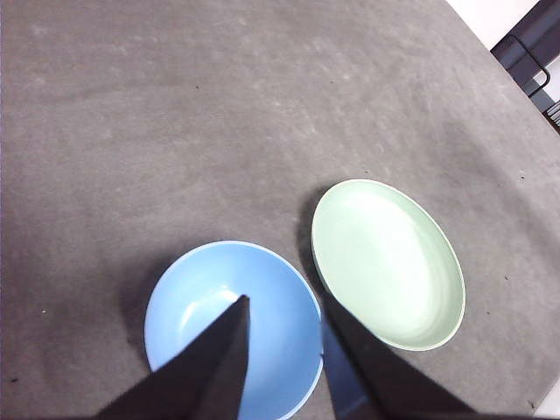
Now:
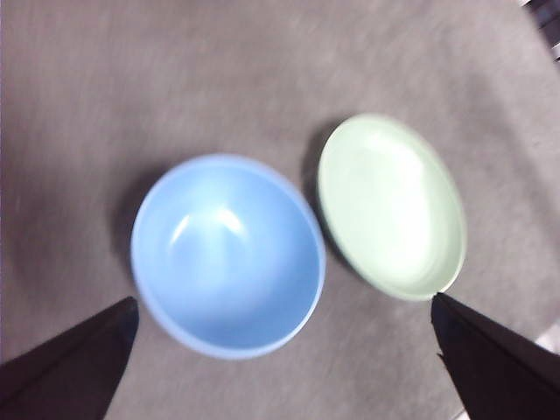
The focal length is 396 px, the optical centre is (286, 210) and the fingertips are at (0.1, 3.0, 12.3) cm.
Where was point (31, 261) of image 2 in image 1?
[58, 364]
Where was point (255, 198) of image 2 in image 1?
[255, 273]
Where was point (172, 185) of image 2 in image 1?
[177, 274]
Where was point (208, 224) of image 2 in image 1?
[213, 306]
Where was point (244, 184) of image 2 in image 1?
[244, 261]
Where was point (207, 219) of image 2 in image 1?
[212, 301]
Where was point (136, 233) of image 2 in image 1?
[149, 325]
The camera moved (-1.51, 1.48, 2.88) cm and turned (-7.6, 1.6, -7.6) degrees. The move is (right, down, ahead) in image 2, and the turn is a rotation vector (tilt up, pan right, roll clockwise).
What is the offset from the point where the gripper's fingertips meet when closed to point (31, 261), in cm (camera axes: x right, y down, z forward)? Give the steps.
In image 1: (58, 364)
Lens distortion: small
Corrected for the turn = (58, 364) rotated by (7.6, -1.6, 7.6) degrees = (37, 277)
Parallax in y = 277 − 261 = 16 px
Pixels from centre = 277 − 210 = 67 px
Depth = (focal length × move down − pixels from centre × move ahead) / parallax = (396 × 1.48 − 67 × 2.88) / 16 = (586.08 − 192.96) / 16 = 393.12 / 16 = 24.6 cm
Right of the camera ≈ -15.7 cm
Down from the camera ≈ 3.1 cm
Offset = (right, down, depth) − fingertips = (-15.7, 3.1, 24.6) − (0.1, 3.0, 12.3) = (-15.8, 0.1, 12.3) cm
Would closing now pinch that exact spot? no
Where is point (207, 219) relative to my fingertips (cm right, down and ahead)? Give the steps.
In image 1: (212, 301)
Lens distortion: small
Corrected for the turn = (212, 301) rotated by (7.6, -1.6, 7.6) degrees = (194, 236)
Parallax in y = 236 − 219 = 17 px
Pixels from centre = 236 − 210 = 26 px
Depth = (focal length × move down − pixels from centre × move ahead) / parallax = (396 × 1.48 − 26 × 2.88) / 17 = (586.08 − 74.88) / 17 = 511.2 / 17 = 30.1 cm
Right of the camera = (x − centre x) × depth / focal length = (207 − 286) × 30.1 / 396 = -6.0 cm
Down from the camera = (y − centre y) × depth / focal length = (219 − 210) × 30.1 / 396 = 0.7 cm
Offset = (right, down, depth) − fingertips = (-6.0, 0.7, 30.1) − (0.1, 3.0, 12.3) = (-6.1, -2.3, 17.8) cm
Would closing now pinch that exact spot? no
